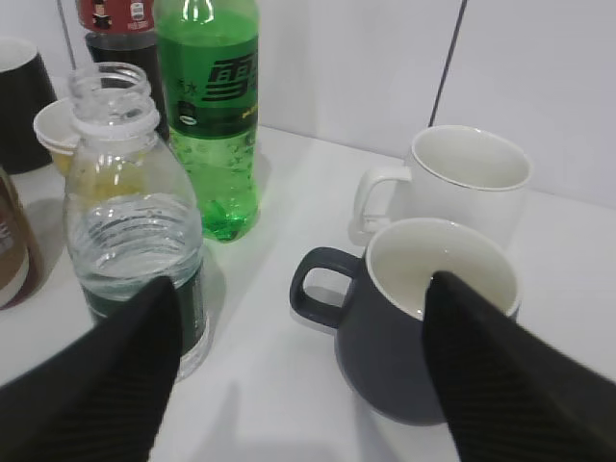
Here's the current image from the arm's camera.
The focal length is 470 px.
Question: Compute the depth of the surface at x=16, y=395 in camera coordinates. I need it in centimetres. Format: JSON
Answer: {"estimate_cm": 7.2}

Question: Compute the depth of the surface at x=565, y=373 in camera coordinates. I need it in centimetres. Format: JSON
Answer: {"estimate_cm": 7.4}

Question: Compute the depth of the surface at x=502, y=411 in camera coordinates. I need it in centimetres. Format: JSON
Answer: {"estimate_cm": 7.8}

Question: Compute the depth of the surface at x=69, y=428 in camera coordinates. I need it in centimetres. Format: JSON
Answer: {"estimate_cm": 6.8}

